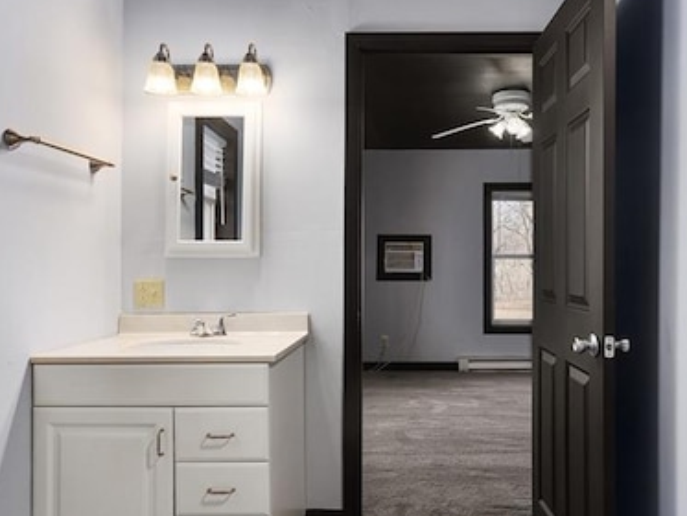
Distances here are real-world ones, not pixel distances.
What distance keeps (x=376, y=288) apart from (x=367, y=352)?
72cm

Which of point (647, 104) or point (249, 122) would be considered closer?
point (647, 104)

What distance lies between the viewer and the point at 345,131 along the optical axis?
2.77 m

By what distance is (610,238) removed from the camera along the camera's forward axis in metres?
1.74

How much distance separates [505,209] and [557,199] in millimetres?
4850

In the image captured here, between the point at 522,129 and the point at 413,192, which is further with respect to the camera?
the point at 413,192

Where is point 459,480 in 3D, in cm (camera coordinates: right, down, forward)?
(60, 115, 326)

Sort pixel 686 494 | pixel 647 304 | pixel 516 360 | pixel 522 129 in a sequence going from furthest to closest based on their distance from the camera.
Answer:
1. pixel 516 360
2. pixel 522 129
3. pixel 647 304
4. pixel 686 494

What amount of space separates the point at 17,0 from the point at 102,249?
3.09 ft

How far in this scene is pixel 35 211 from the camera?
2237mm

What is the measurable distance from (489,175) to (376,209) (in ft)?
4.22

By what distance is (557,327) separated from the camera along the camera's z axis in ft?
7.26

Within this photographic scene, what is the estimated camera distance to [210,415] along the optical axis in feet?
6.83

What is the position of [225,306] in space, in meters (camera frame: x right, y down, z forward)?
(-0.49, 0.21, 2.79)

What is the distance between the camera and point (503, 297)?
697cm

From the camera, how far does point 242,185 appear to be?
9.13ft

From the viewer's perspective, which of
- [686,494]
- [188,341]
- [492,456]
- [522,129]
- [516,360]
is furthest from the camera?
[516,360]

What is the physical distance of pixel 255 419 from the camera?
2.07 meters

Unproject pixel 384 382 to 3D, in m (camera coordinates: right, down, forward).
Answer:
(0.41, 1.24, 6.37)

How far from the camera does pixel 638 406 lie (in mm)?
1956

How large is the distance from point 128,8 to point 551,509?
104 inches

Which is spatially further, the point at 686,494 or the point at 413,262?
the point at 413,262

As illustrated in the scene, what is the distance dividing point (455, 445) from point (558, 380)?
6.30ft
